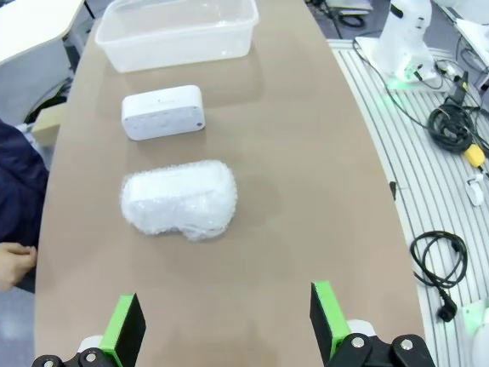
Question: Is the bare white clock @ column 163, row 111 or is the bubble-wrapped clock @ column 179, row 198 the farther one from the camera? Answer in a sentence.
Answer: Ranking the bare white clock @ column 163, row 111 and the bubble-wrapped clock @ column 179, row 198 by depth, the farther comes out as the bare white clock.

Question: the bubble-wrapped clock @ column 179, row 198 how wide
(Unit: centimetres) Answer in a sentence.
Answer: The real width of the bubble-wrapped clock @ column 179, row 198 is roughly 10 cm.

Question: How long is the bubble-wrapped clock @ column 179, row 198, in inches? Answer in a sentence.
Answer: The maximum extent of the bubble-wrapped clock @ column 179, row 198 is roughly 6 in.

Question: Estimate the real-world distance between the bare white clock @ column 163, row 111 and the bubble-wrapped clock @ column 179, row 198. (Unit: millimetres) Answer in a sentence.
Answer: Measured point to point, the bare white clock @ column 163, row 111 and the bubble-wrapped clock @ column 179, row 198 are 166 mm apart.

